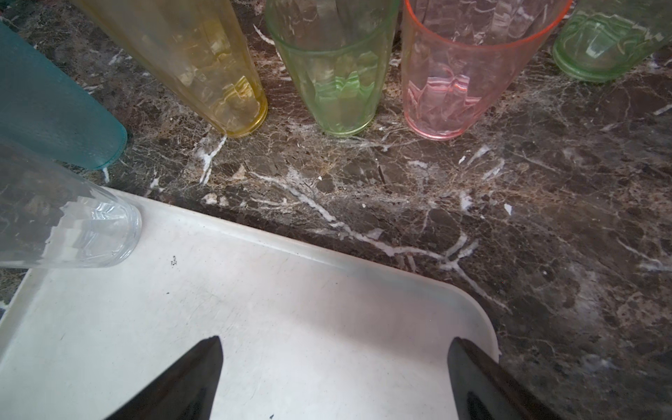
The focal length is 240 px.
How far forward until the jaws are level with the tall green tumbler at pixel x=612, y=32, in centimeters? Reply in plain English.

The along-axis distance from the fingertips to the tall green tumbler at pixel x=612, y=32 works out to 14.4 cm.

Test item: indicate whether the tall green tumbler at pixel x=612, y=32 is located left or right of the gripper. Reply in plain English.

The tall green tumbler at pixel x=612, y=32 lies to the gripper's right.

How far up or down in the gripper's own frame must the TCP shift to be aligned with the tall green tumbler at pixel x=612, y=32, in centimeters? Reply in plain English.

The up/down move of the end effector in its own frame that lines it up with the tall green tumbler at pixel x=612, y=32 is 12.2 cm up.

